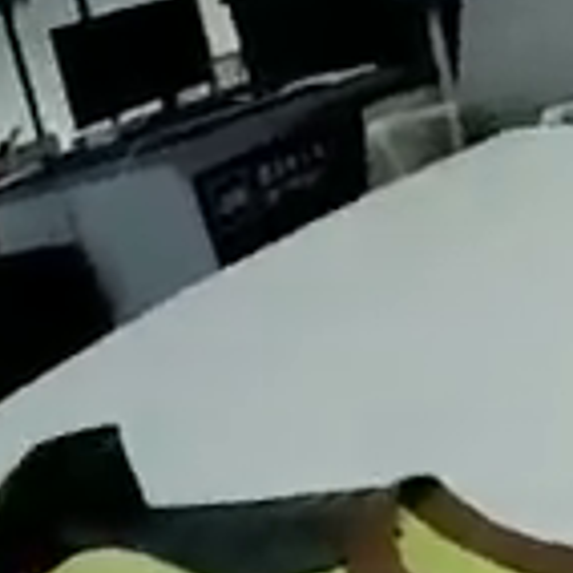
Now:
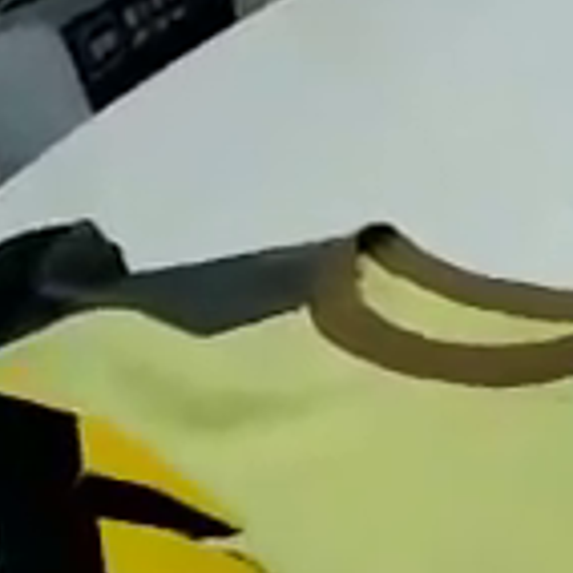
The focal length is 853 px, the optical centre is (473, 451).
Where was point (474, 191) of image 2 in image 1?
[552, 448]
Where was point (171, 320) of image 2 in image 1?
[195, 570]
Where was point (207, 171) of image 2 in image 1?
[278, 380]
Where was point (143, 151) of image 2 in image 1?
[221, 343]
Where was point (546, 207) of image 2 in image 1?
out of view
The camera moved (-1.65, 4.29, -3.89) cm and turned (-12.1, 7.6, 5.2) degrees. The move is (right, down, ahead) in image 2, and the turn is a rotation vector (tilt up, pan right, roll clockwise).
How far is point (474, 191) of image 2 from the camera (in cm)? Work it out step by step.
Match in image 1: (552, 448)
Lens distortion: too large to triangulate
Depth by eye ≈ 35.9 cm
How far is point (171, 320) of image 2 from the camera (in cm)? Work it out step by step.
Match in image 1: (195, 570)
Lens distortion: too large to triangulate
Depth by eye ≈ 30.0 cm
